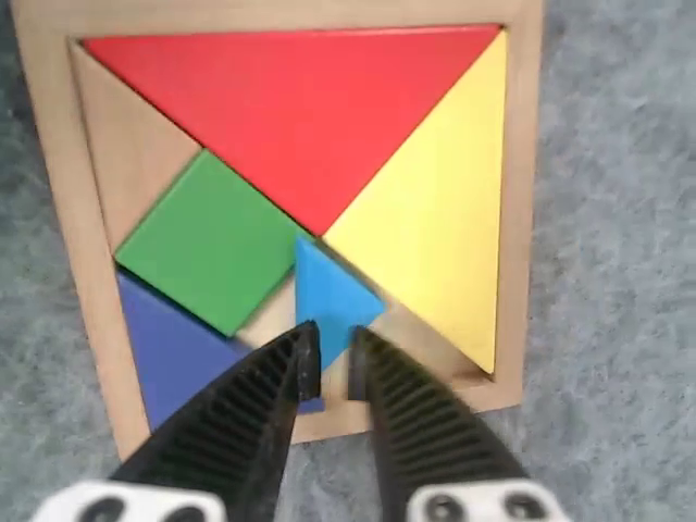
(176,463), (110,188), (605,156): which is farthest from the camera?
(605,156)

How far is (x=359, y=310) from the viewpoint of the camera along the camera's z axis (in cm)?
14.5

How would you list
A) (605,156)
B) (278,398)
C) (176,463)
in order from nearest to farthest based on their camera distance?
(176,463)
(278,398)
(605,156)

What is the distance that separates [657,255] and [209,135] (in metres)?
0.148

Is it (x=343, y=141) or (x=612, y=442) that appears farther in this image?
(x=612, y=442)

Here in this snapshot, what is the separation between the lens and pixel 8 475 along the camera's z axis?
0.475 feet

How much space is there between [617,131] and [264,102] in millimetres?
109

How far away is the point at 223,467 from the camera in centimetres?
8.4

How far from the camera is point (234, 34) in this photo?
12.5 centimetres

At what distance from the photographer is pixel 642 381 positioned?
0.178m

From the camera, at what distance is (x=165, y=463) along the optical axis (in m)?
0.082

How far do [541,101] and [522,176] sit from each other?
23mm

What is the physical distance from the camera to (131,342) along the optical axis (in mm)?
138

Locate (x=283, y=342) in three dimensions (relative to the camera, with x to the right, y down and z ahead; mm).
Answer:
(-18, 20, 121)

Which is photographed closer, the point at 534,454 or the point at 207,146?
the point at 207,146

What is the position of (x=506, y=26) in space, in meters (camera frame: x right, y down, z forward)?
(0.041, -0.065, 0.136)

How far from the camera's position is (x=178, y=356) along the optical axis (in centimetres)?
14.1

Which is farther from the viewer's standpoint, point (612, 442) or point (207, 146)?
point (612, 442)

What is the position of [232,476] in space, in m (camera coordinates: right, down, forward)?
(-0.021, 0.036, 0.082)

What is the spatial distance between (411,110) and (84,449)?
13.8cm

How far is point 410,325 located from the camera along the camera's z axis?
0.507 ft

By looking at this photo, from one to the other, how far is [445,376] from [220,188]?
92mm

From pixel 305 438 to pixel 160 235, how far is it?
0.076m
